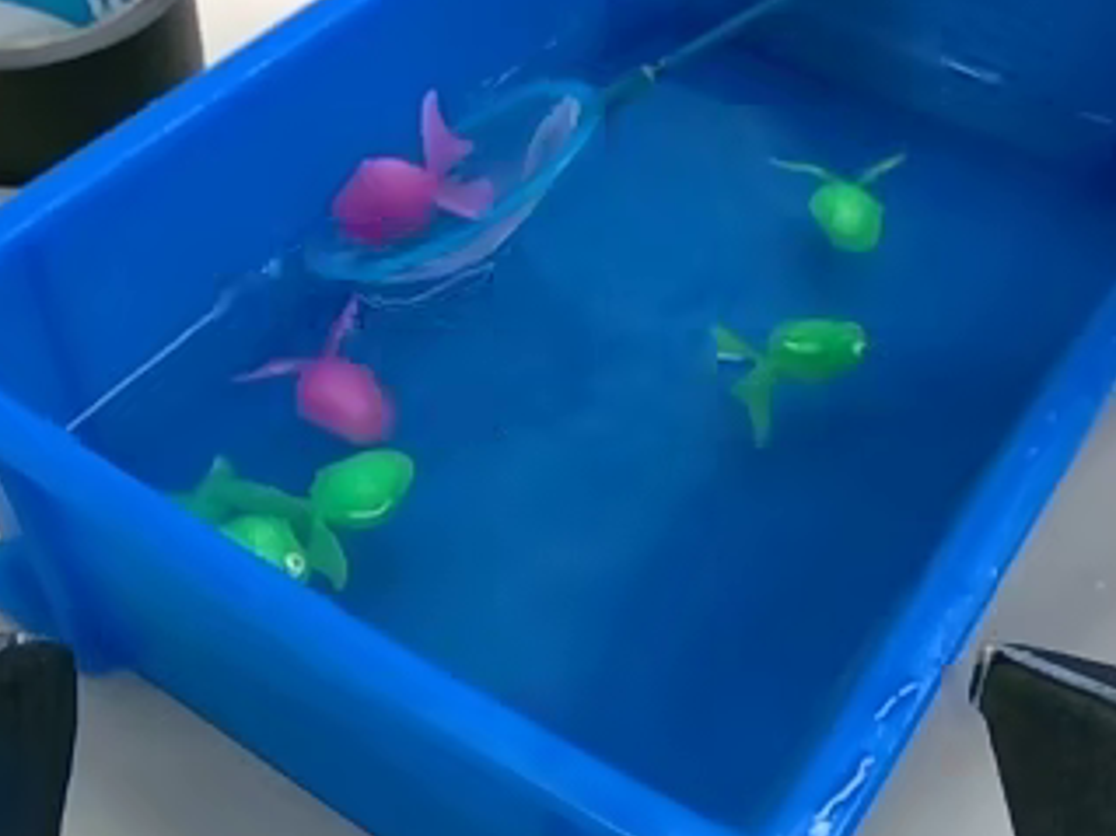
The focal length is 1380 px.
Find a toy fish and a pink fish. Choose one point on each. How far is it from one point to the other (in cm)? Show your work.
Toy fish: pixel (816, 348), depth: about 30.2 cm
Pink fish: pixel (390, 197), depth: about 30.5 cm
Offset across the image: about 10.0 cm
Depth offset = 30.5 - 30.2 = 0.3 cm
Distance = sqrt(offset across the image^2 + depth offset^2) = sqrt(10.0^2 + 0.3^2) = 10.0 cm
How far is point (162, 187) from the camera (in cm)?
26.0
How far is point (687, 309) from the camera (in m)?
0.320
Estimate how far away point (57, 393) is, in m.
0.267
